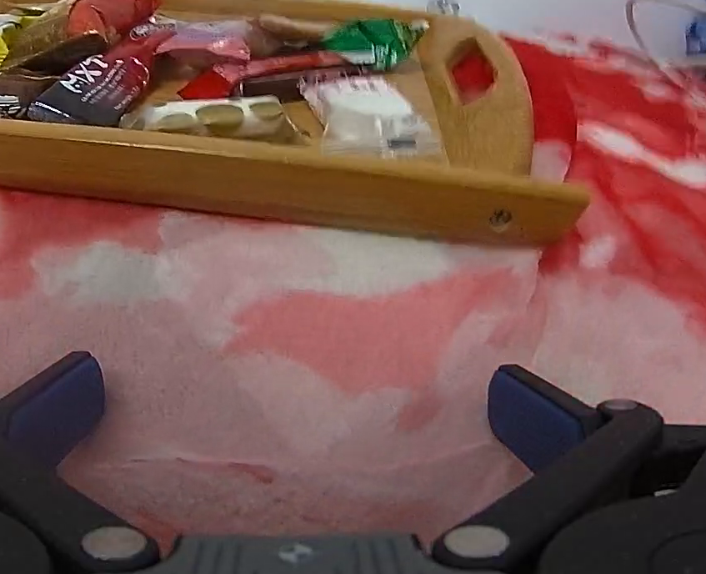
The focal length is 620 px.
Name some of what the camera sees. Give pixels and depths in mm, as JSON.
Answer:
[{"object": "white packet", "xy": [371, 113], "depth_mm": 229}, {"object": "black bar", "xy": [92, 88], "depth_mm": 232}, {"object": "wooden tray", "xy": [154, 171], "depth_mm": 195}, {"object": "green packet", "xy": [376, 41], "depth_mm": 309}]

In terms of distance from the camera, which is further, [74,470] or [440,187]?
[440,187]

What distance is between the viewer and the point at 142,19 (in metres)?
0.292

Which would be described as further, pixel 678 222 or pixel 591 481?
pixel 678 222

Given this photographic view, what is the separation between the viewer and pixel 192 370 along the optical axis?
0.157m

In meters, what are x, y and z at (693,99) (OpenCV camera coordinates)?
(0.305, -0.154, 0.472)

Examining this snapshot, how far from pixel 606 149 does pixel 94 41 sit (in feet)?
0.849

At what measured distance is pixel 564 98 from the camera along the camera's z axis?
325mm

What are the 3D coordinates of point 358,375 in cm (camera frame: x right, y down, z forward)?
(0.2, 2.3, 16.4)

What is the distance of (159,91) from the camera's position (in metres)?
0.264

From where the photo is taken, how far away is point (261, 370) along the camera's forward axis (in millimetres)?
161

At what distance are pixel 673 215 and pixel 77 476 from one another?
0.823ft

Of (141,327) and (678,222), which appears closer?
(141,327)

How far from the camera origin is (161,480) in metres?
0.132

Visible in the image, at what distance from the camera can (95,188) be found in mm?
201

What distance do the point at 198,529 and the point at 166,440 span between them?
2.5 centimetres

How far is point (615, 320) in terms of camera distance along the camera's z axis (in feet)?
0.627

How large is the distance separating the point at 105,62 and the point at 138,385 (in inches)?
6.47
